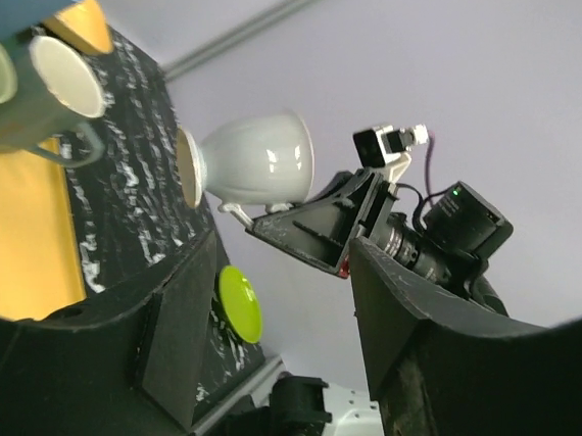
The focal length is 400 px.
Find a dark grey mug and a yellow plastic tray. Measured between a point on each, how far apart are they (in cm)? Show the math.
Dark grey mug: pixel (59, 96), depth ≈ 37.7 cm
Yellow plastic tray: pixel (20, 273), depth ≈ 36.7 cm
Difference across the image ≈ 17.0 cm
Depth difference = 37.7 - 36.7 = 1.0 cm
Straight-line distance = √(difference across the image² + depth difference²) = √(17.0² + 1.0²) = 17.0 cm
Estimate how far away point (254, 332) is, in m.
0.761
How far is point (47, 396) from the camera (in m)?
0.051
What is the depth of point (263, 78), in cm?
94.2
